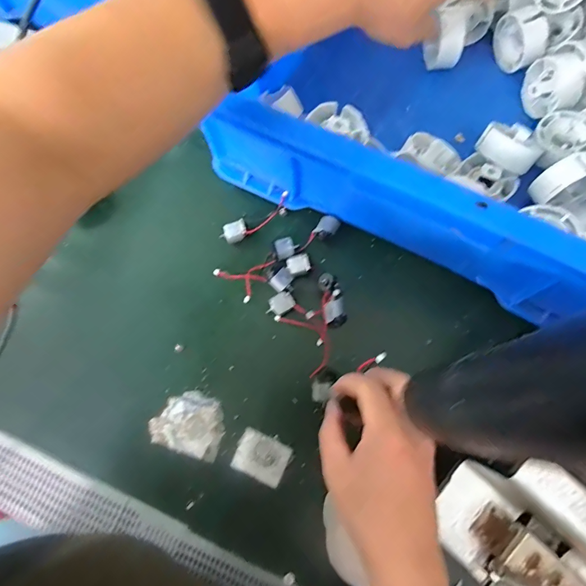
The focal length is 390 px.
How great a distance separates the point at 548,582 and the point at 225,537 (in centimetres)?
23.9

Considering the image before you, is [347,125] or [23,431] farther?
[23,431]

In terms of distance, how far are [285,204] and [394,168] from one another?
5.90 inches

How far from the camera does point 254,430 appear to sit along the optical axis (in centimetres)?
36.2

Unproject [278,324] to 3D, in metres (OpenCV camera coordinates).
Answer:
(-0.014, 0.031, 0.381)

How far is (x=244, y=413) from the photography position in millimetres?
367

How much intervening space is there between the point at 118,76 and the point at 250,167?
199 millimetres

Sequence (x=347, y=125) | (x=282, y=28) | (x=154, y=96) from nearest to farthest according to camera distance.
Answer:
(x=154, y=96), (x=282, y=28), (x=347, y=125)

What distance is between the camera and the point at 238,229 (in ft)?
1.281

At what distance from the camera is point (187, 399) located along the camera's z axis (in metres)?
0.370

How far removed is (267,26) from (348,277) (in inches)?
9.04

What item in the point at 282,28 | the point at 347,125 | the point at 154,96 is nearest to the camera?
the point at 154,96

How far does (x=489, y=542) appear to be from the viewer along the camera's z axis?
25.9cm

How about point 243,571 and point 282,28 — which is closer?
point 282,28

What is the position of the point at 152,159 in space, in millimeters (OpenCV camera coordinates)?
(-82, -78, 229)

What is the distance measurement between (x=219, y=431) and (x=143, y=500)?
0.289 ft

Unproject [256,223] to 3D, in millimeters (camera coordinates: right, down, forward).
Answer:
(-37, -69, 393)

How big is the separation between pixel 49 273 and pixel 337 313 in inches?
11.90

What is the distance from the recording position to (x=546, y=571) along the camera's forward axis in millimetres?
235

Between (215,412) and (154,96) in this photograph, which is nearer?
(154,96)

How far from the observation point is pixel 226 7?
0.205m

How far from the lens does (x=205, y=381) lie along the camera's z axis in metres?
0.375

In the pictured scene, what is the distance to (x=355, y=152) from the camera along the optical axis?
0.264 meters
